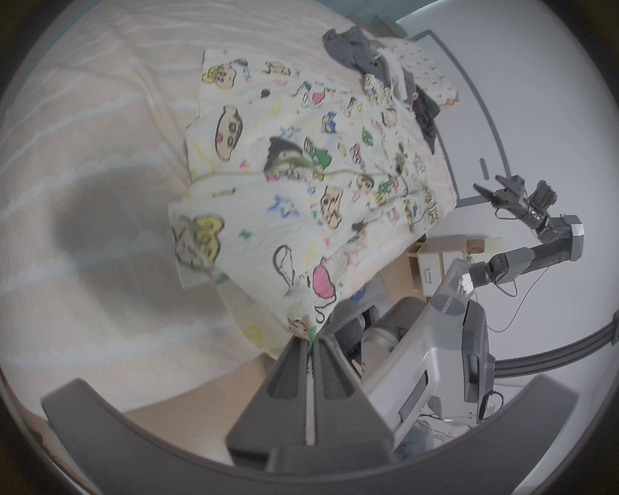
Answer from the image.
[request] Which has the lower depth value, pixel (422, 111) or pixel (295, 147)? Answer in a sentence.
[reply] Out of pixel (422, 111) and pixel (295, 147), closest to the camera is pixel (295, 147).
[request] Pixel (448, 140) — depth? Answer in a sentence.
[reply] The image puts pixel (448, 140) at a depth of 85.0 centimetres.
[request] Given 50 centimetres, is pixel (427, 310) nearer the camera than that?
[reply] Yes.
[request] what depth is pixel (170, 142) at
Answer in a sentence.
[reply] Pixel (170, 142) has a depth from the camera of 11.1 centimetres.
